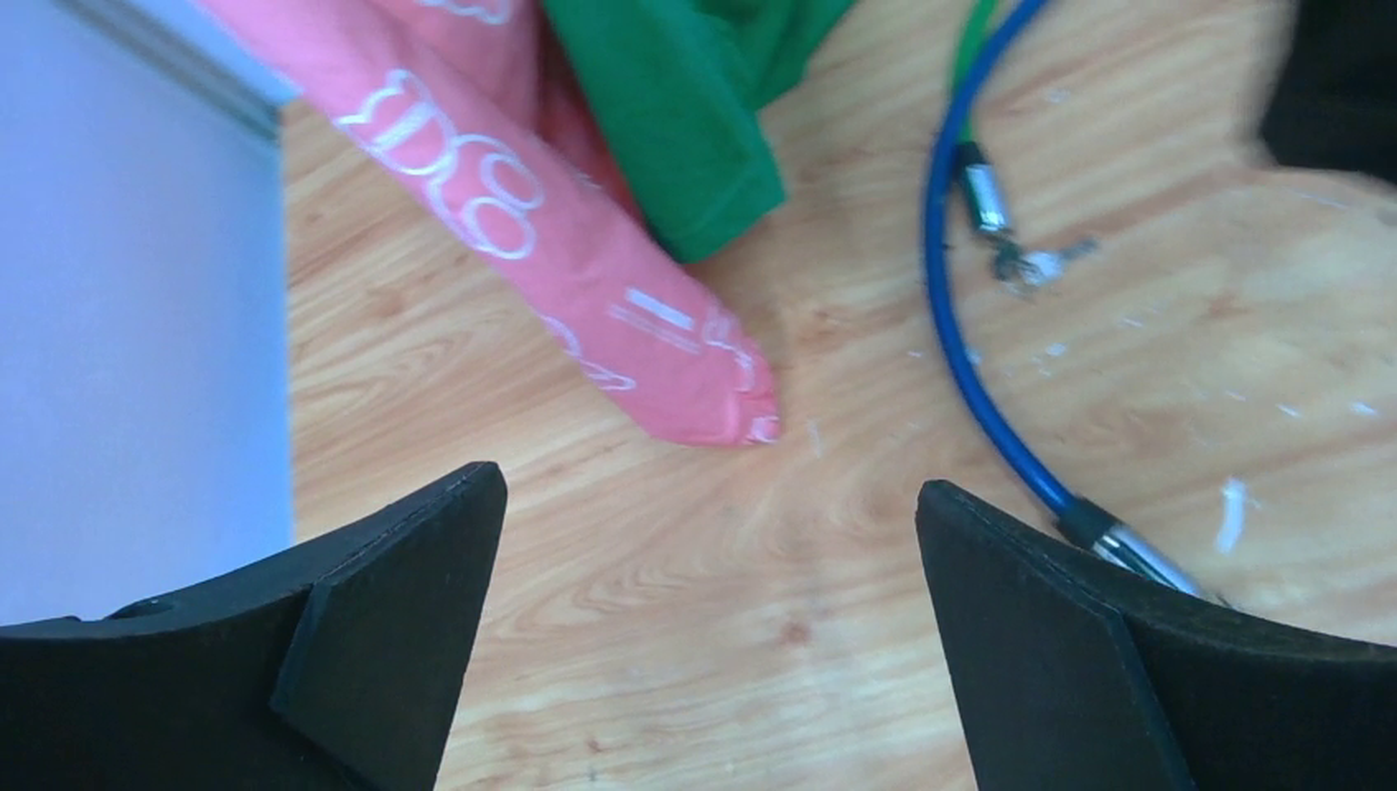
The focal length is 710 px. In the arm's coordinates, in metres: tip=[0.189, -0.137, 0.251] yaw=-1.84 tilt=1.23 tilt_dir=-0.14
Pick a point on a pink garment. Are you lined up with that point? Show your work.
Pink garment: at (434, 74)
Going straight down, the gripper lands at: (876, 588)
Gap right in the picture ~ -0.088 m
Gap up in the picture ~ 0.132 m
Picture right, in the arm's axes = (cos(yaw), sin(yaw)) = (cos(-1.84), sin(-1.84)) = (-0.266, -0.964)
Picture up, in the arm's axes = (-sin(yaw), cos(yaw)) = (0.964, -0.266)
Move = gap right * picture right + gap up * picture up = -0.088 * (-0.266, -0.964) + 0.132 * (0.964, -0.266) = (0.151, 0.050) m
Target = tip + move = (0.189, -0.137) + (0.151, 0.050) = (0.340, -0.087) m
Length of the move = sqrt(0.151**2 + 0.050**2) = 0.159 m
Lined up (within 0.02 m)? 0.159 >= 0.02, so no
